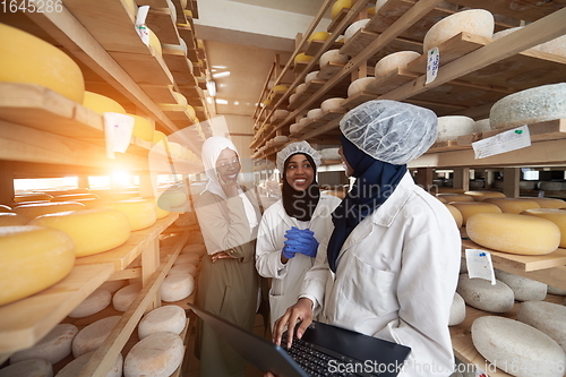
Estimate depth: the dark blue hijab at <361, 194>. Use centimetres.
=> 89.7 cm
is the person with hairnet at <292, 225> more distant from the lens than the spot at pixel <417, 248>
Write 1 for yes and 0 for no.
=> 1
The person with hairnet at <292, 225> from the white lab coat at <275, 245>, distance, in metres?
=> 0.139 m
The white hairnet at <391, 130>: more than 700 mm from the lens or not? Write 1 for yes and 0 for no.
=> 1
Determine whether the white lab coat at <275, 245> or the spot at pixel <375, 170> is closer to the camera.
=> the spot at pixel <375, 170>
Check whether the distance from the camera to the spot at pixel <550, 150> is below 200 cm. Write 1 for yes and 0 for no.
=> 1
